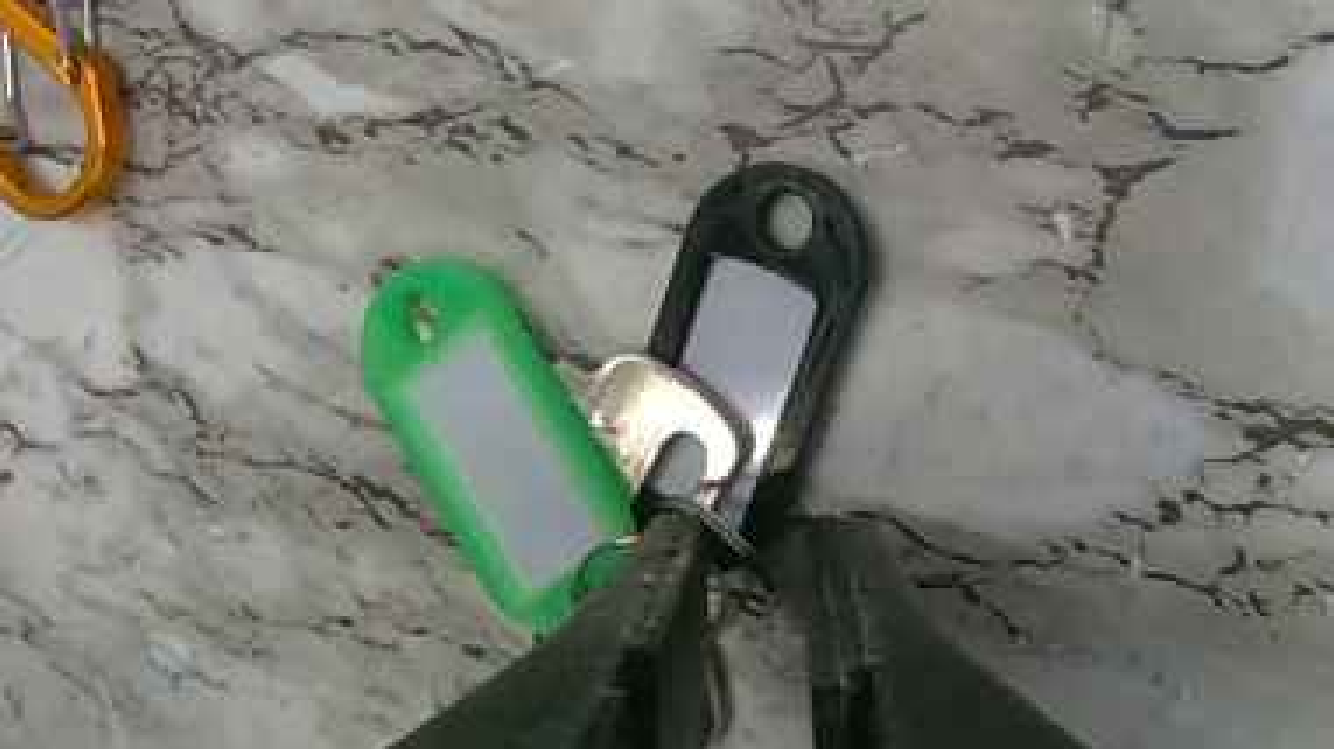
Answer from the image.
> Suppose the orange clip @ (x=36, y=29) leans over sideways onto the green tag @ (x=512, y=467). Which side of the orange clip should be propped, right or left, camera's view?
right
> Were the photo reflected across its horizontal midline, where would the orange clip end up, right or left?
left
